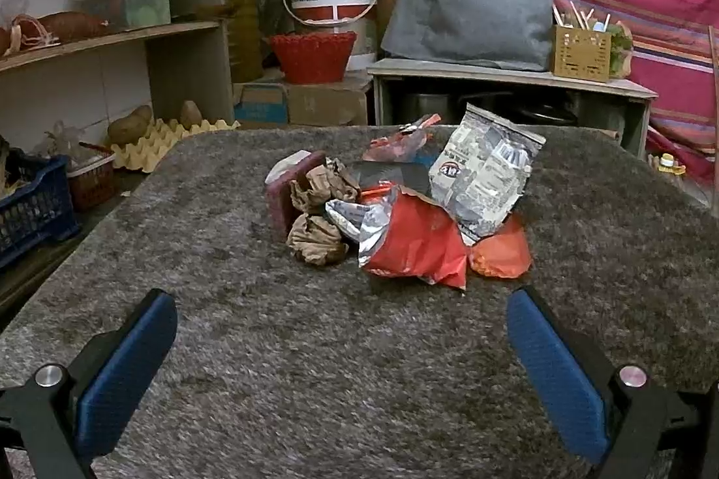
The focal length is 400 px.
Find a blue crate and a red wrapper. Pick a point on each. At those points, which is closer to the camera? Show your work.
Blue crate: pixel (11, 224), depth ≈ 42.9 cm
Red wrapper: pixel (421, 245), depth ≈ 27.4 cm
Depths: 27.4 < 42.9
Answer: red wrapper
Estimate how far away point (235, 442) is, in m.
0.17
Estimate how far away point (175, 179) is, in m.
0.50
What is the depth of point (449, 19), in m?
0.99
